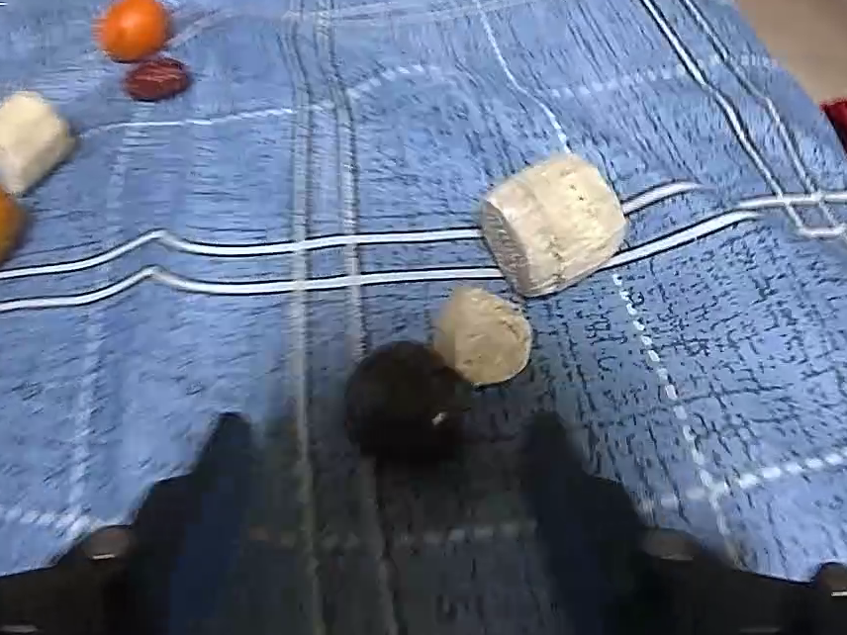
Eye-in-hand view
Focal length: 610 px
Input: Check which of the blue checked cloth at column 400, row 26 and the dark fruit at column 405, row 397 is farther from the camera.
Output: blue checked cloth
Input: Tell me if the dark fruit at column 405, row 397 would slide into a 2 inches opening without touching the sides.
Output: Yes
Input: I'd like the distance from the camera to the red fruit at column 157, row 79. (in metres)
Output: 0.236
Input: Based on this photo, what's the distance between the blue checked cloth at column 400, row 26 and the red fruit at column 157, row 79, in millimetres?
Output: 107
